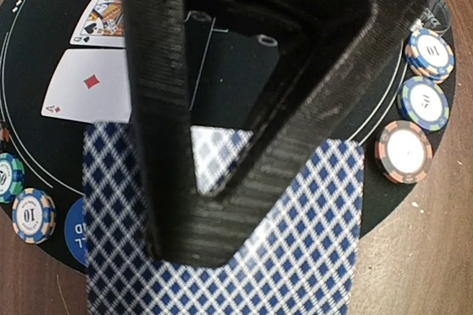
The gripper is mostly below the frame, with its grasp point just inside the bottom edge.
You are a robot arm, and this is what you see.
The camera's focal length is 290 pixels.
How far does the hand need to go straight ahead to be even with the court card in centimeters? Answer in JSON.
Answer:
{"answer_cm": 17.8}
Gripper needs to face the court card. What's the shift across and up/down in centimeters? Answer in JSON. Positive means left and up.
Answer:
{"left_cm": 9.2, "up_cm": 11.3}
